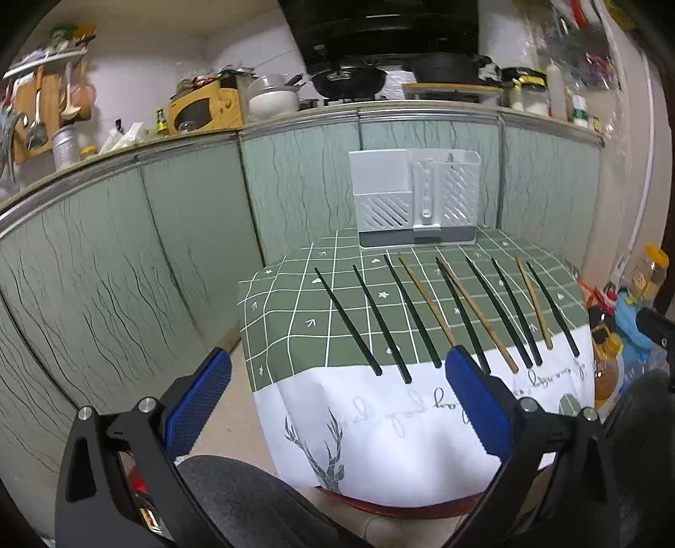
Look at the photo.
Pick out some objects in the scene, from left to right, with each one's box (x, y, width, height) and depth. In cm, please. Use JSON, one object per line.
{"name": "white bowl", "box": [248, 90, 51, 31], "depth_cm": 72.9}
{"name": "black cooking pot", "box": [312, 65, 74, 35], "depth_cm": 80.2}
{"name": "black chopstick", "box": [353, 265, 59, 119], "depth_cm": 24.6}

